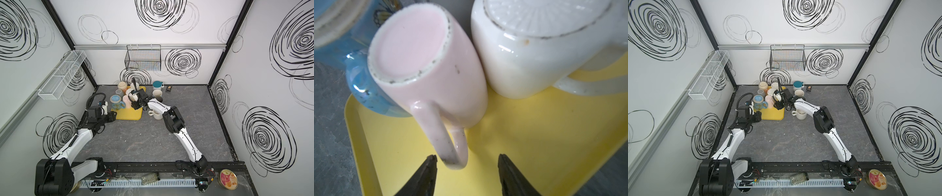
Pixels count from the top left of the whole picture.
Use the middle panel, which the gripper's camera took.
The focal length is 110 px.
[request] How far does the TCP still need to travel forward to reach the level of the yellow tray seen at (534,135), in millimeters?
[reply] 28 millimeters
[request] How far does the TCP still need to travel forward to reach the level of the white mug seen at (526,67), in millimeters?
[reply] 6 millimeters
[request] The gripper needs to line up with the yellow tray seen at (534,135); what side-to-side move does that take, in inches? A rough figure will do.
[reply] right 3 inches
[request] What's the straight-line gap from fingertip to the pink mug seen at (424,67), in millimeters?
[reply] 78 millimeters
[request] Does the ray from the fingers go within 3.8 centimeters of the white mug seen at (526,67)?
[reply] no
